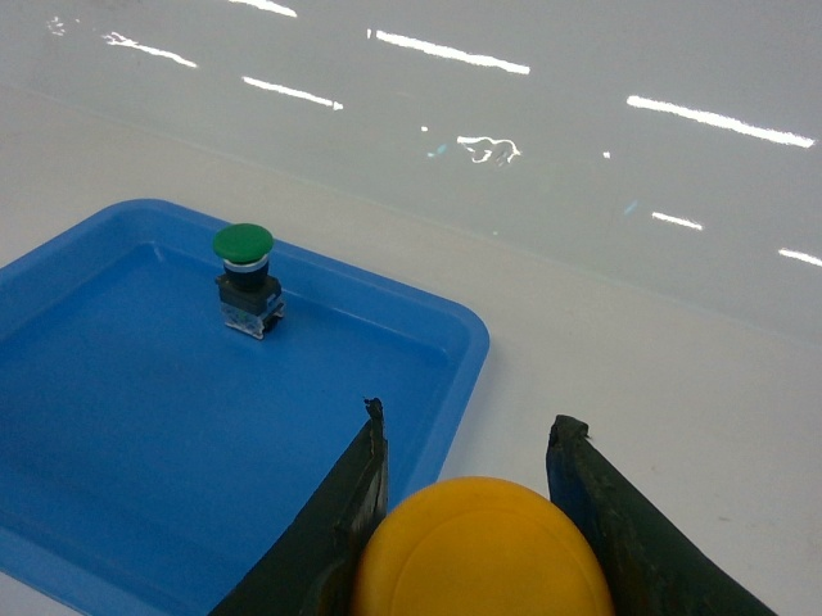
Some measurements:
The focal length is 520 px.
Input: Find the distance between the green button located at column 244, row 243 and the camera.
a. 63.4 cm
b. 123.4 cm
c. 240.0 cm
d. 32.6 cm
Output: d.
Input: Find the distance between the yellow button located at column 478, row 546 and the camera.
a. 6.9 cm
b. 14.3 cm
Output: a.
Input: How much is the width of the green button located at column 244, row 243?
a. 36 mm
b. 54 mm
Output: a.
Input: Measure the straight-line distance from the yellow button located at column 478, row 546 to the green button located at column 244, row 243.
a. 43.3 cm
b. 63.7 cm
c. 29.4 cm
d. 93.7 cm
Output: c.
